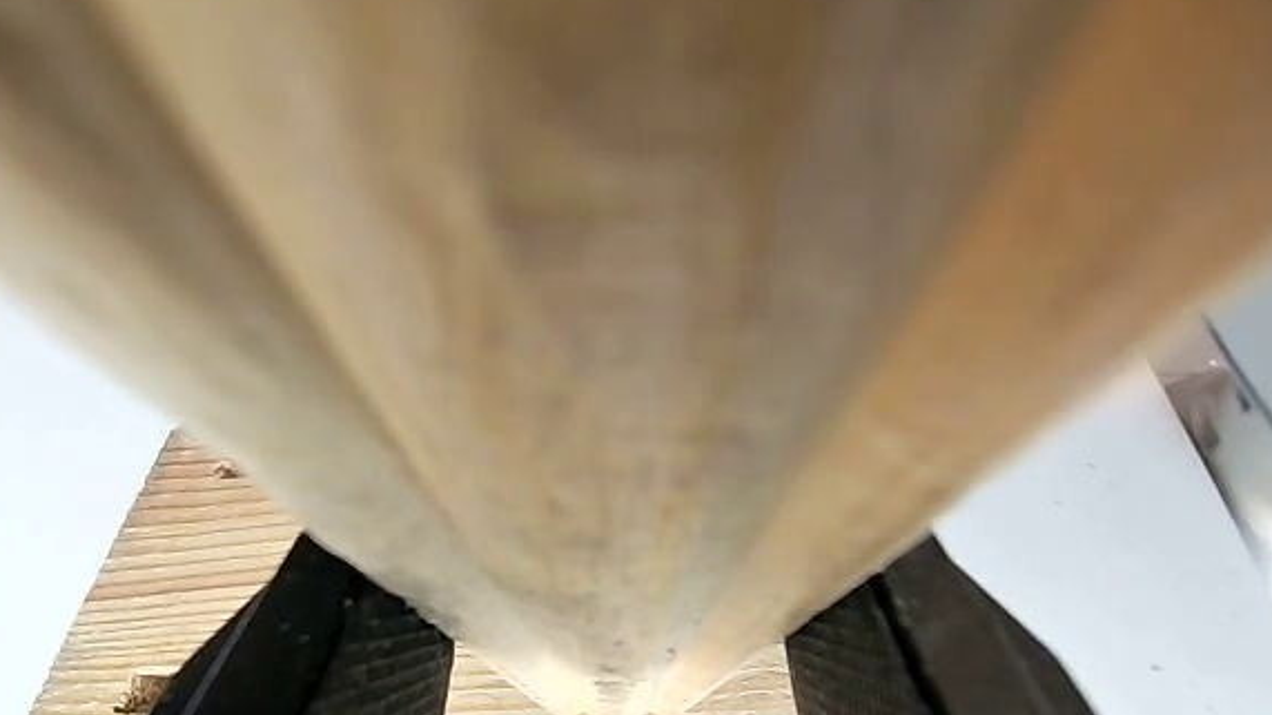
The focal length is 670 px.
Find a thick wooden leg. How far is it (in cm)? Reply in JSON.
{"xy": [578, 241], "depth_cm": 3.9}
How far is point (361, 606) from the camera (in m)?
0.07
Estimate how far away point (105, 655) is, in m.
0.18
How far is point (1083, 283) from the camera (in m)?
0.04
